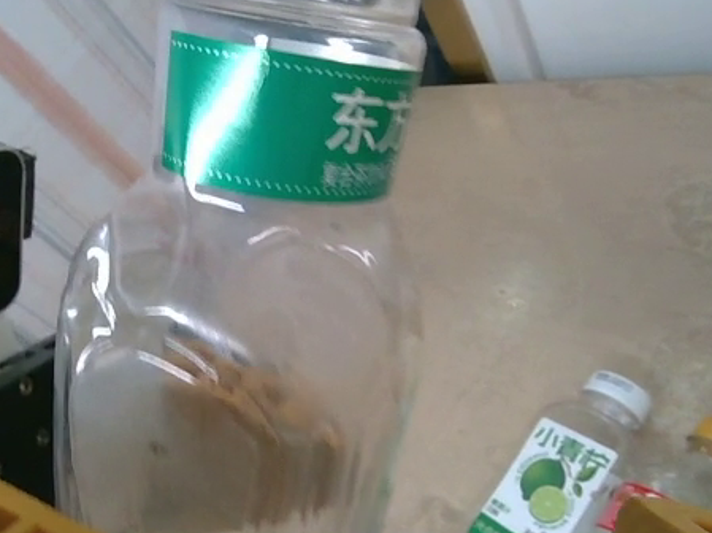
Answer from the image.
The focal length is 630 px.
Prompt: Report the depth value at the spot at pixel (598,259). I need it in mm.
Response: 527 millimeters

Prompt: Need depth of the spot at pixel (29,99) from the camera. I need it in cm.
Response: 63.1 centimeters

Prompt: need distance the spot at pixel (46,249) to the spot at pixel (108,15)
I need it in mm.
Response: 267 millimeters

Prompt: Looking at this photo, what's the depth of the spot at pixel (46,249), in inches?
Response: 26.4 inches

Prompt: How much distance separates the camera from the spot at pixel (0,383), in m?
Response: 0.145 meters

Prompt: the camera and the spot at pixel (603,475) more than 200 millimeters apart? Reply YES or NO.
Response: YES

